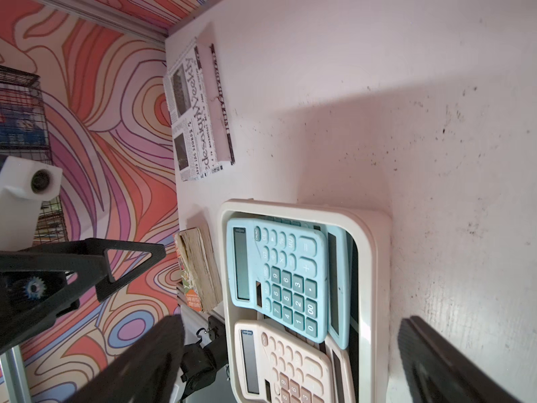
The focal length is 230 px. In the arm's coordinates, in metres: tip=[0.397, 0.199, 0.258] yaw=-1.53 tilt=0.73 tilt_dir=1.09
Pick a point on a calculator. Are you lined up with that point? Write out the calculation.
Calculator: pixel (276, 254)
Going straight down, the gripper lands at: (381, 255)
Gap right in the image ≈ -0.126 m
Gap up in the image ≈ -0.031 m
Image right, in the arm's axes = (cos(yaw), sin(yaw)) = (cos(-1.53), sin(-1.53)) = (0.041, -0.999)
Image up, in the arm's axes = (-sin(yaw), cos(yaw)) = (0.999, 0.041)
Move = gap right · image right + gap up · image up = -0.126 · (0.041, -0.999) + (-0.031) · (0.999, 0.041) = (-0.036, 0.125) m
Goal = tip + move = (0.397, 0.199) + (-0.036, 0.125) = (0.361, 0.324) m
Distance to move = √((-0.036)² + 0.125²) = 0.130 m
Lined up (within 0.02 m)? 0.130 ≥ 0.02, so no
